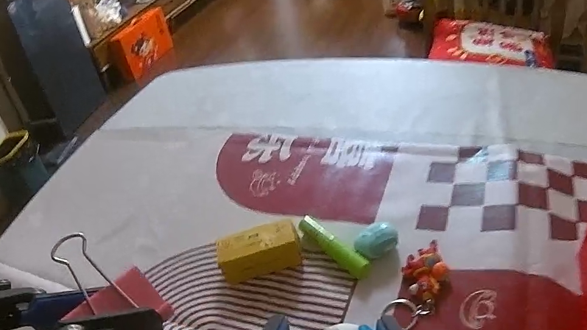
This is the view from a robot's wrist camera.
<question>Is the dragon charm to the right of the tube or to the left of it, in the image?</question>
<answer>Right.</answer>
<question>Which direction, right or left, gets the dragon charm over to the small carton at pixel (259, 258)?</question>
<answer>Left.</answer>
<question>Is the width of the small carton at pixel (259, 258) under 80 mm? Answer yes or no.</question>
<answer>Yes.</answer>
